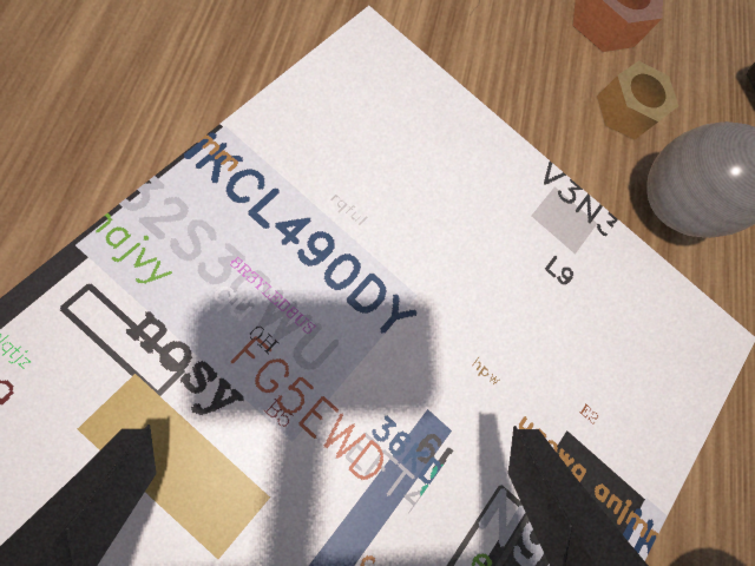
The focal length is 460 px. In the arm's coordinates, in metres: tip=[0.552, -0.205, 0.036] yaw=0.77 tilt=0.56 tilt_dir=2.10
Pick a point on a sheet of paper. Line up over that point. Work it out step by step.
Sheet of paper: at (359, 335)
Going straight down, the gripper lands at: (328, 443)
Error right in the image ≈ 0.009 m
Error up in the image ≈ 0.035 m
Image right, in the arm's axes = (cos(yaw), sin(yaw)) = (cos(0.77), sin(0.77)) = (0.718, 0.696)
Image up, in the arm's axes = (-sin(yaw), cos(yaw)) = (-0.696, 0.718)
Move = error right * image right + error up * image up = 0.009 * (0.718, 0.696) + 0.035 * (-0.696, 0.718) = (-0.018, 0.031) m
New position = tip + move = (0.552, -0.205) + (-0.018, 0.031) = (0.534, -0.174) m
Length of the move = sqrt((-0.018)^2 + 0.031^2) = 0.036 m
Lined up already (within 0.02 m)? 0.036 >= 0.02, so no
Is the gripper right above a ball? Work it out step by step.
Ball: at (706, 181)
Going straight down, the gripper lands at: (328, 443)
Error right in the image ≈ 0.125 m
Error up in the image ≈ 0.087 m
Image right, in the arm's axes = (cos(yaw), sin(yaw)) = (cos(0.77), sin(0.77)) = (0.718, 0.696)
Image up, in the arm's axes = (-sin(yaw), cos(yaw)) = (-0.696, 0.718)
Move = error right * image right + error up * image up = 0.125 * (0.718, 0.696) + 0.087 * (-0.696, 0.718) = (0.029, 0.149) m
New position = tip + move = (0.552, -0.205) + (0.029, 0.149) = (0.581, -0.056) m
Length of the move = sqrt(0.029^2 + 0.149^2) = 0.152 m
Lined up (within 0.02 m)? 0.152 >= 0.02, so no
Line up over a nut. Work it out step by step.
Nut: at (628, 110)
Going straight down, the gripper lands at: (328, 443)
Error right in the image ≈ 0.118 m
Error up in the image ≈ 0.130 m
Image right, in the arm's axes = (cos(yaw), sin(yaw)) = (cos(0.77), sin(0.77)) = (0.718, 0.696)
Image up, in the arm's axes = (-sin(yaw), cos(yaw)) = (-0.696, 0.718)
Move = error right * image right + error up * image up = 0.118 * (0.718, 0.696) + 0.130 * (-0.696, 0.718) = (-0.006, 0.175) m
New position = tip + move = (0.552, -0.205) + (-0.006, 0.175) = (0.546, -0.030) m
Length of the move = sqrt((-0.006)^2 + 0.175^2) = 0.175 m
Lined up already (within 0.02 m)? 0.175 >= 0.02, so no
